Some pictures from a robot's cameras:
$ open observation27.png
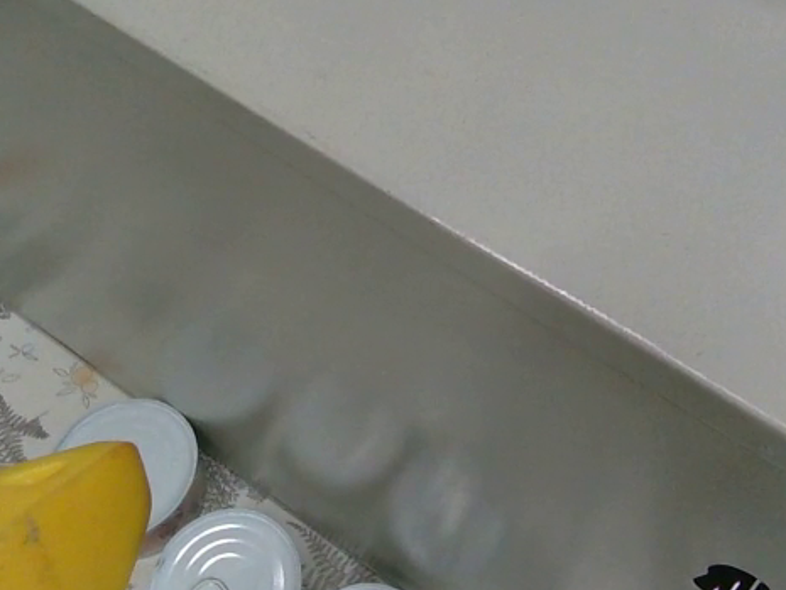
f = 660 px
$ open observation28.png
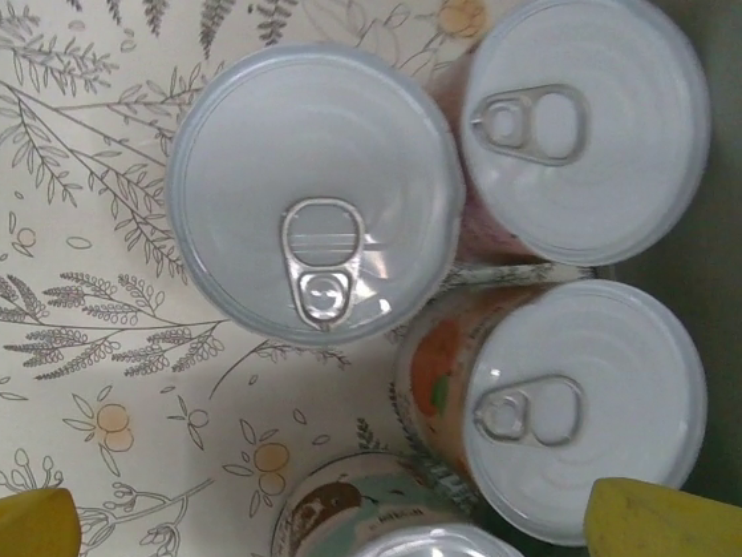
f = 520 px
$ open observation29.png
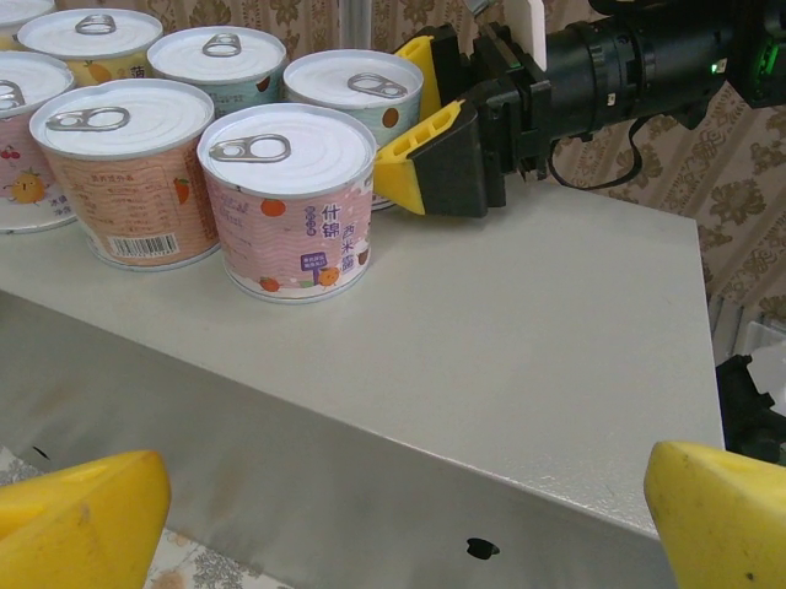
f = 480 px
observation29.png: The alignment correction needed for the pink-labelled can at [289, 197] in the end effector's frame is 0.043 meters to the left and 0.025 meters up.
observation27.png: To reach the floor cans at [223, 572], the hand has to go left.
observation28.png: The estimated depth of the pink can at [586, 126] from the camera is 0.139 meters.
